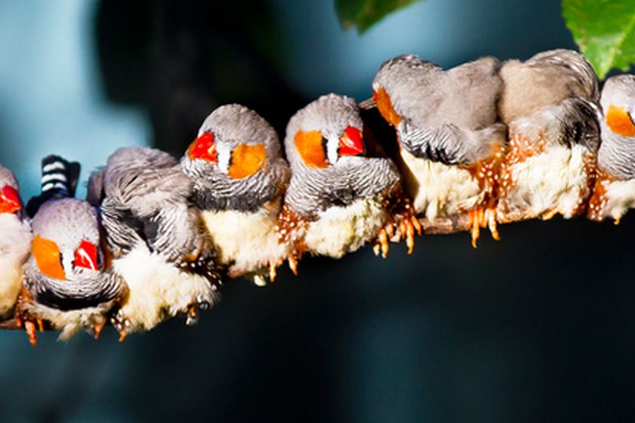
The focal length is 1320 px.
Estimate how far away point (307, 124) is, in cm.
51.1
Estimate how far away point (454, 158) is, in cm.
51.9
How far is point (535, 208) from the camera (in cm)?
54.0
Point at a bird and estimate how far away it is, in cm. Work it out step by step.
Position in the image: (153, 237)
Endpoints: (129, 146), (175, 315)
Apparent size = √((175 − 129)² + (315 − 146)²) = 175 px
True size ≈ 6.9 cm
Depth = focal length × true size ÷ apparent size = 1320 × 6.9 ÷ 175 = 52.0 cm
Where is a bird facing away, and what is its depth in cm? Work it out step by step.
Position in the image: (447, 134)
Endpoints: (413, 55), (478, 237)
Apparent size = √((478 − 413)² + (237 − 55)²) = 193 px
True size ≈ 7.7 cm
Depth = focal length × true size ÷ apparent size = 1320 × 7.7 ÷ 193 = 52.7 cm
